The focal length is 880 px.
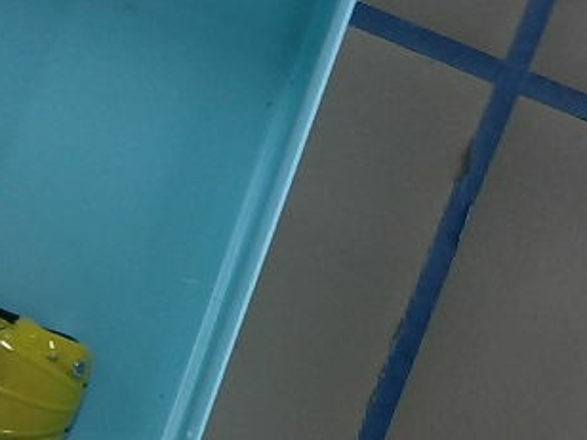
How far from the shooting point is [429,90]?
0.355m

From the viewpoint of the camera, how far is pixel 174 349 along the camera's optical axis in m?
0.341

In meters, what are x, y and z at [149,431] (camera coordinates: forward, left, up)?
(0.339, 0.056, -0.082)

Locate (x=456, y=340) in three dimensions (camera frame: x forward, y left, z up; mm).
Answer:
(351, -65, -48)

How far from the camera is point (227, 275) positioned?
1.122 feet

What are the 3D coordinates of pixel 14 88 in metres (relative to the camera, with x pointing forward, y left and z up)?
(0.343, 0.108, 0.051)

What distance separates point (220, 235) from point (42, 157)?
0.245 feet

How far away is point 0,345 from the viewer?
30.8cm

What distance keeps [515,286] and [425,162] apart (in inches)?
2.42

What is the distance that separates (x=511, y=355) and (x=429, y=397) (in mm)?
37

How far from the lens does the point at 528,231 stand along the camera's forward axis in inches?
13.98

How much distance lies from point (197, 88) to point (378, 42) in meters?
0.075

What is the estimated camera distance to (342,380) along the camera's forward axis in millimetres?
347

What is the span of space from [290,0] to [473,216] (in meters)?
0.113

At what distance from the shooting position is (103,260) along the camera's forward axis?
0.342 m

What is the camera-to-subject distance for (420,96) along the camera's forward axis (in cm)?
35.5

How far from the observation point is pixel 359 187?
35.1 cm

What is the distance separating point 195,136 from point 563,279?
158mm
